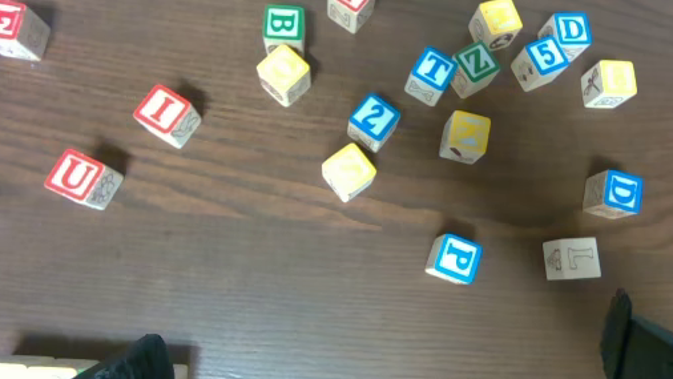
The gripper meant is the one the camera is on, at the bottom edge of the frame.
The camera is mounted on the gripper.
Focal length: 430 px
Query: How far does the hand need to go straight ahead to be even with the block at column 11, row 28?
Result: To be level with the block at column 11, row 28, the gripper must still advance 26 centimeters.
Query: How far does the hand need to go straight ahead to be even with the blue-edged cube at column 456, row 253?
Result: To be level with the blue-edged cube at column 456, row 253, the gripper must still advance 20 centimeters.
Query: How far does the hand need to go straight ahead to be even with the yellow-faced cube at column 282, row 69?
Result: To be level with the yellow-faced cube at column 282, row 69, the gripper must still advance 27 centimeters.
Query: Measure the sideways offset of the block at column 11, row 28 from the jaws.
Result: To be in line with the block at column 11, row 28, the fingertips should slide 27 centimeters to the left.
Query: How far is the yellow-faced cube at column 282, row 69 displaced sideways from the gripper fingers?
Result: Laterally, the yellow-faced cube at column 282, row 69 lies away from the gripper tips by 7 centimeters to the left.
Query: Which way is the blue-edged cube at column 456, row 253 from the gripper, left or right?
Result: To bring the tool in line with the blue-edged cube at column 456, row 253, nudge it right.
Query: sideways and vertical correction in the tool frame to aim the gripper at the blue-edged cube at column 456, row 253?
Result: To line the gripper up with the blue-edged cube at column 456, row 253 in its own frame, it should move 6 centimeters to the right and 9 centimeters down.
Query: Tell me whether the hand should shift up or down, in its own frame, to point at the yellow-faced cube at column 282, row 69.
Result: To aim directly at the yellow-faced cube at column 282, row 69, the end effector must shift, in its own frame, up.
